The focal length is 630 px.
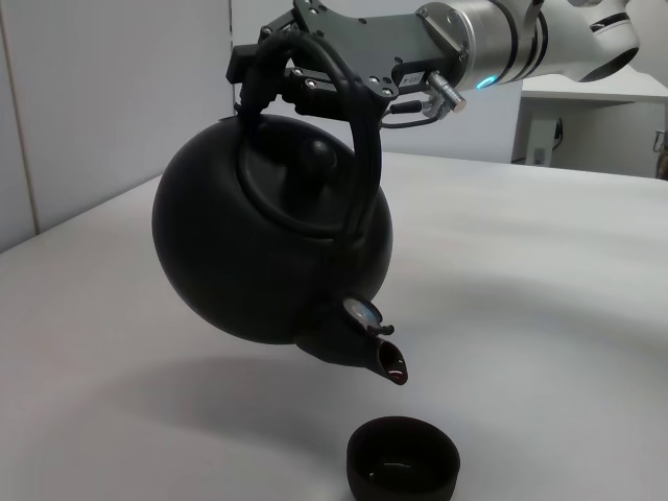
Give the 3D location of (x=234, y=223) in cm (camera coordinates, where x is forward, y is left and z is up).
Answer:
(28.2, 4.1, 1.3)

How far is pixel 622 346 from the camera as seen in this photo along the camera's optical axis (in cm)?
43.4

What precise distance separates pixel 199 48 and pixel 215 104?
0.272ft

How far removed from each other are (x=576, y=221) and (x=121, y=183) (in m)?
0.485

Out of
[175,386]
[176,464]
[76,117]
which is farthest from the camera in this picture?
[76,117]

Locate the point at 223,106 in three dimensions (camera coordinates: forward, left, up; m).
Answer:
(0.896, 0.145, 0.206)

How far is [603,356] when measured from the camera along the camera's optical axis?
421 millimetres

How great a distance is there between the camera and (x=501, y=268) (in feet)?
1.781

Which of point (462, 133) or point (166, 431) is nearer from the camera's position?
point (166, 431)

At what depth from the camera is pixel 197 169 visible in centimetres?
29.2

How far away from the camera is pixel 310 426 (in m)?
0.353

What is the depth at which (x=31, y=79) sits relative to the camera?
0.564 metres

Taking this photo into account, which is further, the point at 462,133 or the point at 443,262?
the point at 462,133

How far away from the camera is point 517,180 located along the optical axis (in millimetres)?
778

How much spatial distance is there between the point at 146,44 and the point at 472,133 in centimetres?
42.6

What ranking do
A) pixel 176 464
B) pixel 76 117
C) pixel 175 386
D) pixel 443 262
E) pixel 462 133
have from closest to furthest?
1. pixel 176 464
2. pixel 175 386
3. pixel 443 262
4. pixel 76 117
5. pixel 462 133

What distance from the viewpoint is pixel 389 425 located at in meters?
0.313

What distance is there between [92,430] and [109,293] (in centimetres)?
16.5

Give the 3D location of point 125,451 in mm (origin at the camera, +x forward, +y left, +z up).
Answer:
(334, 105, -103)

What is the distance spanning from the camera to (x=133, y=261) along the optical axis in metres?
0.549

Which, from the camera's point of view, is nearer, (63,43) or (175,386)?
(175,386)

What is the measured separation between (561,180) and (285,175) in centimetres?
57.5

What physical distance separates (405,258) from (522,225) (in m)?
0.150
